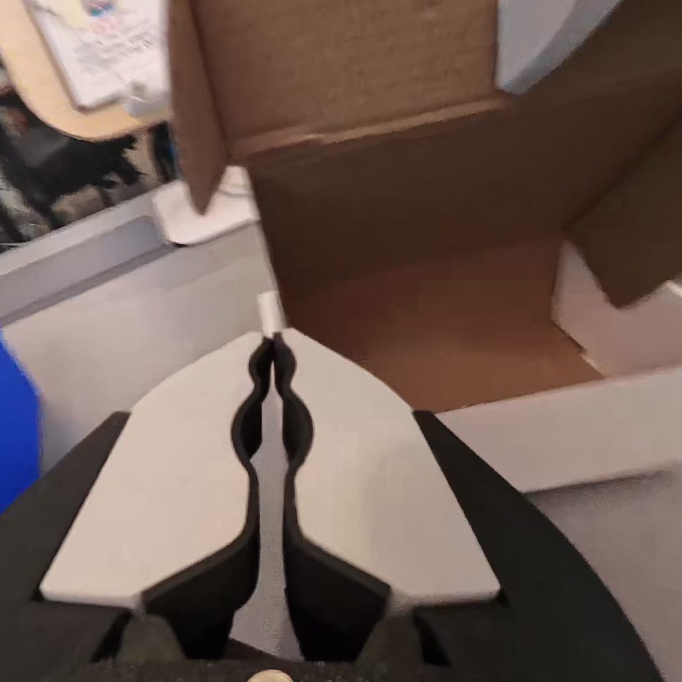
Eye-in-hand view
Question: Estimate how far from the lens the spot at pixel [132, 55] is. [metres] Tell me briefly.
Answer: The distance between the lens and the spot at pixel [132, 55] is 0.340 m.

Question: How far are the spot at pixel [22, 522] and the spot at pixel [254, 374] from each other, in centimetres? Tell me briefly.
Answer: Between the spot at pixel [22, 522] and the spot at pixel [254, 374], the distance is 5.4 cm.

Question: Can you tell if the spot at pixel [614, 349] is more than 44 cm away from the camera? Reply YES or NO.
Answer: NO

